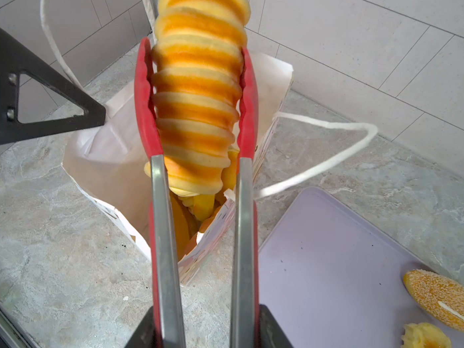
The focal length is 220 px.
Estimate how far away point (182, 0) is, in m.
0.112
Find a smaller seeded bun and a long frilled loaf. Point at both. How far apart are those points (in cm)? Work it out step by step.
Smaller seeded bun: pixel (442, 297), depth ≈ 33.9 cm
Long frilled loaf: pixel (204, 6), depth ≈ 11.0 cm
Difference across the image ≈ 43.2 cm
Depth difference = 33.9 − 11.0 = 22.9 cm
Distance = √(difference across the image² + depth difference²) = √(43.2² + 22.9²) = 48.9 cm
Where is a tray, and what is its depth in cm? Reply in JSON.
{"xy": [332, 267], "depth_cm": 39.8}
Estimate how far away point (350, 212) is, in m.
0.438
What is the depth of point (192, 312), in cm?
37.3
